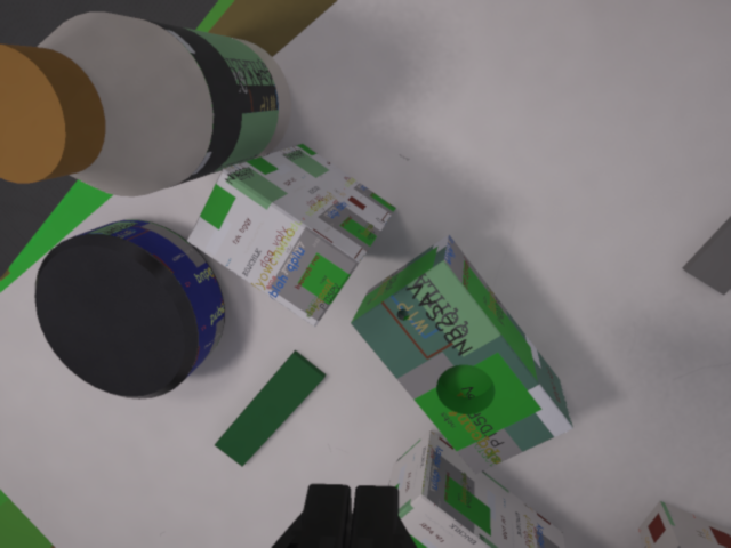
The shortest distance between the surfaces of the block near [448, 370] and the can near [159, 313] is 7.3 centimeters.
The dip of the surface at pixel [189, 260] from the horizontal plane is 90 degrees.
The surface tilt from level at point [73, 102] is 90 degrees.
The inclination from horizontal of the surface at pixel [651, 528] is 90 degrees.
